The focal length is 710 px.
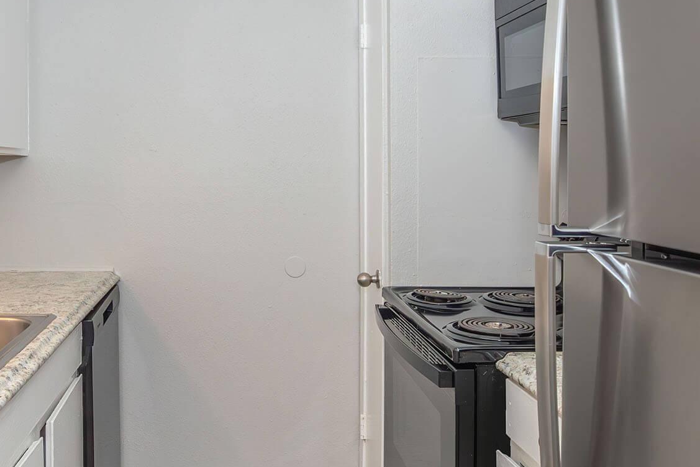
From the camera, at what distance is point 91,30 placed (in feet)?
8.70

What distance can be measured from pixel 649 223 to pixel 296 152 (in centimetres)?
212

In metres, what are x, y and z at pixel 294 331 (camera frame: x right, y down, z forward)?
(-0.24, 0.39, 2.88)

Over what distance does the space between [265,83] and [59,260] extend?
1.09 meters

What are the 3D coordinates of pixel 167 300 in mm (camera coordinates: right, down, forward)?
(-742, 266, 2785)

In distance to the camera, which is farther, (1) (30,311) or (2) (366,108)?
(2) (366,108)

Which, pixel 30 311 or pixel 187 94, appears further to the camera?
pixel 187 94

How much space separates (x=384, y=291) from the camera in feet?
7.69

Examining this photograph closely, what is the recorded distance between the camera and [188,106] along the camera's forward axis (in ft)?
9.00

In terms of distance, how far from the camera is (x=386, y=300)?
2.33m

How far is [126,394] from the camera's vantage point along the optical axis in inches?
110

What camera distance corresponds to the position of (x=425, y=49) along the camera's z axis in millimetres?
2364

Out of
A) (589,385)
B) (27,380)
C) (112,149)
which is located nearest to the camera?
(589,385)

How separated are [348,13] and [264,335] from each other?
1.34 metres

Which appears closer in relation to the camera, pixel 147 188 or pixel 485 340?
pixel 485 340

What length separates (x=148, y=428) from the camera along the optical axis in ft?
9.29

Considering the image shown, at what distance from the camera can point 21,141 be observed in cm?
249

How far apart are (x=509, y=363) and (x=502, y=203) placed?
0.95 m

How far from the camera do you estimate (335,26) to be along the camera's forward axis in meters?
2.82

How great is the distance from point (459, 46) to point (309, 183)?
32.2 inches

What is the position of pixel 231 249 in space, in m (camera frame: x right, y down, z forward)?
(-0.49, 0.06, 2.82)

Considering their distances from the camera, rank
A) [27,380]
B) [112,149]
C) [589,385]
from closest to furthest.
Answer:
1. [589,385]
2. [27,380]
3. [112,149]

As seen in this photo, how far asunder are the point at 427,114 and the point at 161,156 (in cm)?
107
